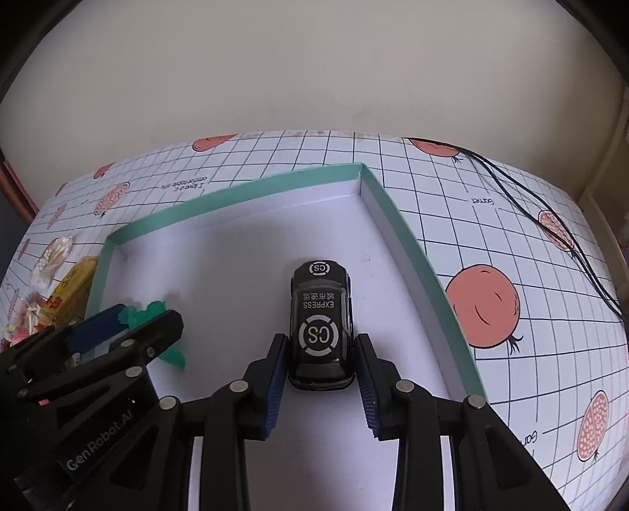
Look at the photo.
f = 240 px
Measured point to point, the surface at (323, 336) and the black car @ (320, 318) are 0.009 meters apart.
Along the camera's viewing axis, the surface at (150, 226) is 0.169 meters out.
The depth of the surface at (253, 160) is 0.247 meters.
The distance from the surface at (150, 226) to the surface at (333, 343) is 0.173 meters.
